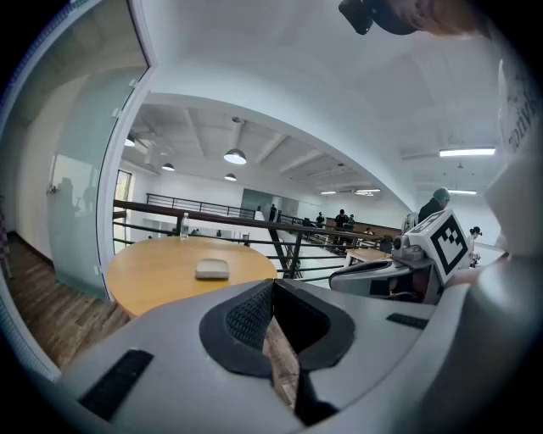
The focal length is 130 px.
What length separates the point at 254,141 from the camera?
4.34m

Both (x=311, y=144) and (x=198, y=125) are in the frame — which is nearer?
(x=311, y=144)

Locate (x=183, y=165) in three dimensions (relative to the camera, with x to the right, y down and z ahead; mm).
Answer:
(-4337, -2446, 5297)

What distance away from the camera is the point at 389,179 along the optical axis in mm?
2372

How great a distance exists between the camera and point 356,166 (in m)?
1.92

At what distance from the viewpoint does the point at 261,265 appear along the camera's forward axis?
81.5cm

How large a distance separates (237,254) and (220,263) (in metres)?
0.27

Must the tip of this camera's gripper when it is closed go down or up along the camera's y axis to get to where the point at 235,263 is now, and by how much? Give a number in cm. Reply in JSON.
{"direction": "down", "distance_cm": 25.0}

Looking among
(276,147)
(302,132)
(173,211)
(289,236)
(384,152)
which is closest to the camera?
(173,211)

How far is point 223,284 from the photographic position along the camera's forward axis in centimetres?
52.9

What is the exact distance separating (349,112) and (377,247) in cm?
296.5

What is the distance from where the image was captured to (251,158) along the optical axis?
19.127 ft

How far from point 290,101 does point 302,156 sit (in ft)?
12.48

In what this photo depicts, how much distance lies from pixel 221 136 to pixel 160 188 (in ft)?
13.33

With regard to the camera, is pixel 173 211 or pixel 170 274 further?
pixel 173 211

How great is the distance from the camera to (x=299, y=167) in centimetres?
564.8

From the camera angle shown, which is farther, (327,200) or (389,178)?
(327,200)

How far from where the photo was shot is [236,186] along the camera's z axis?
6.45 meters

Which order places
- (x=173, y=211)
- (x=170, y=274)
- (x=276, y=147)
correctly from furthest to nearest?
(x=276, y=147)
(x=173, y=211)
(x=170, y=274)

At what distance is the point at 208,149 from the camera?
4.95 meters

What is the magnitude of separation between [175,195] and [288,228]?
6.39 meters

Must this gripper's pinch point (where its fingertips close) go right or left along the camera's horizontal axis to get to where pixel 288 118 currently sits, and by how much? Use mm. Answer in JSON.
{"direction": "right", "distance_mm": 175}

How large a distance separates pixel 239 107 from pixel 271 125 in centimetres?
44.1

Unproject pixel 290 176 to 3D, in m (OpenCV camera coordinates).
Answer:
(0.967, -2.081, 6.626)

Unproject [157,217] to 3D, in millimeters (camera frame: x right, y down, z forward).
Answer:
(-5615, 90, 5015)

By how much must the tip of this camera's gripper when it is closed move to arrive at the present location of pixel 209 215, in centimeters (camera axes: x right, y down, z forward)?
(-61.0, -5.2, 103.5)

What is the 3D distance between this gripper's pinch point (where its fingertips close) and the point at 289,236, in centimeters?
637.1
